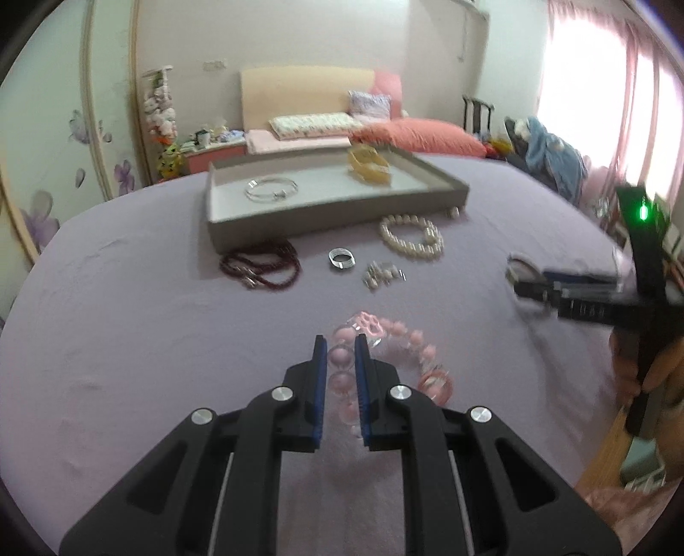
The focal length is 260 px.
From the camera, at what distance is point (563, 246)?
11.80 inches

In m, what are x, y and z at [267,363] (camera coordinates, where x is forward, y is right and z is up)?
(0.155, -0.046, -0.053)

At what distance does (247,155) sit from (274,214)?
207 millimetres

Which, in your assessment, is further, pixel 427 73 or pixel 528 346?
pixel 427 73

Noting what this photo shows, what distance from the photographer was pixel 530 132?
4.709 ft

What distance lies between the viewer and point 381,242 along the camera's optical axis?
0.259 m

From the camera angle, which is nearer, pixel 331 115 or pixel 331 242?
pixel 331 242

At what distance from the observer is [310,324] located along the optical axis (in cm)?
18.0

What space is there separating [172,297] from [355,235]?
0.602 ft

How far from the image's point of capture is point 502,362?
16.1 centimetres

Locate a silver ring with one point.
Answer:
[342, 258]

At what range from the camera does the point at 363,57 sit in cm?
174.6

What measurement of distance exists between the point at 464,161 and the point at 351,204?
0.478m

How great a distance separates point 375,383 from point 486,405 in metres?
0.112

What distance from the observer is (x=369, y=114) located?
196.1 centimetres

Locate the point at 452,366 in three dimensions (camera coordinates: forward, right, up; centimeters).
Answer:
(15.9, 7.5, -5.9)

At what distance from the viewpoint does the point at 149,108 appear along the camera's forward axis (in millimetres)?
1205

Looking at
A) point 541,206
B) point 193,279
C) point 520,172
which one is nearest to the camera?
point 193,279

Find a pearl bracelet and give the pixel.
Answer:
[413, 237]

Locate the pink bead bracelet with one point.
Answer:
[402, 342]

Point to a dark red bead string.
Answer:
(261, 263)
